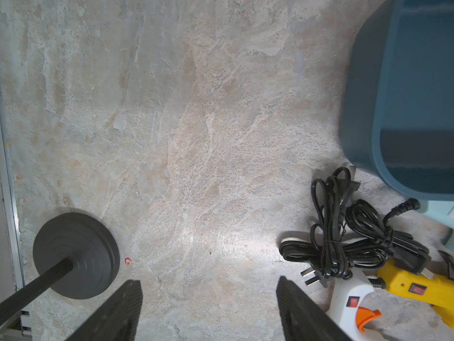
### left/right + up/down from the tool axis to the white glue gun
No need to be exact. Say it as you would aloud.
Right by sixteen centimetres / down by thirteen centimetres

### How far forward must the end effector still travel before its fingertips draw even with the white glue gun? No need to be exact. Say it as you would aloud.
Six centimetres

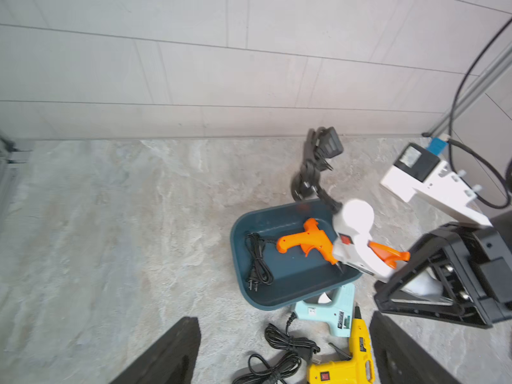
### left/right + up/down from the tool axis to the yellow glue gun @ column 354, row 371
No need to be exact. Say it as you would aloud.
Right by eleven centimetres / down by thirty centimetres

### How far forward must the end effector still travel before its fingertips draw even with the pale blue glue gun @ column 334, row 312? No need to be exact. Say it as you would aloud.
Twenty centimetres

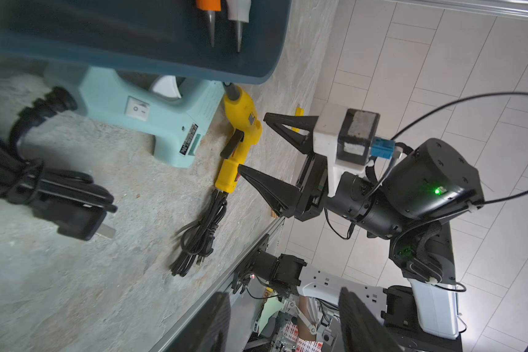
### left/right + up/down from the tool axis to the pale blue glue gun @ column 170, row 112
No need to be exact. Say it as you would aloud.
Left by nine centimetres / up by six centimetres

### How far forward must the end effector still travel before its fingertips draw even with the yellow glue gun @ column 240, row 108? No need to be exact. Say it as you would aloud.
Nineteen centimetres

